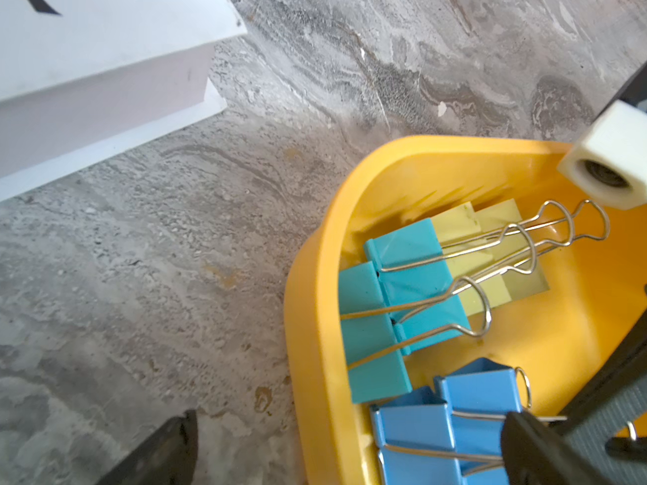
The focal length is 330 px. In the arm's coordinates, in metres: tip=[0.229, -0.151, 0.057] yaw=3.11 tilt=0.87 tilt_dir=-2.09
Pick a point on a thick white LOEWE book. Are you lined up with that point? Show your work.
Thick white LOEWE book: pixel (36, 61)
Spot straight below the gripper: (298, 397)
Offset right in the picture ≈ -0.084 m
Offset up in the picture ≈ 0.080 m
Picture right, in the arm's axes = (cos(yaw), sin(yaw)) = (cos(3.11), sin(3.11)) = (-1.000, 0.032)
Picture up, in the arm's axes = (-sin(yaw), cos(yaw)) = (-0.032, -1.000)
Move = offset right * picture right + offset up * picture up = -0.084 * (-1.000, 0.032) + 0.080 * (-0.032, -1.000) = (0.081, -0.083) m
Goal = tip + move = (0.229, -0.151) + (0.081, -0.083) = (0.310, -0.234) m
Length of the move = sqrt(0.081^2 + (-0.083)^2) = 0.116 m
Lined up (within 0.02 m)? 0.116 >= 0.02, so no
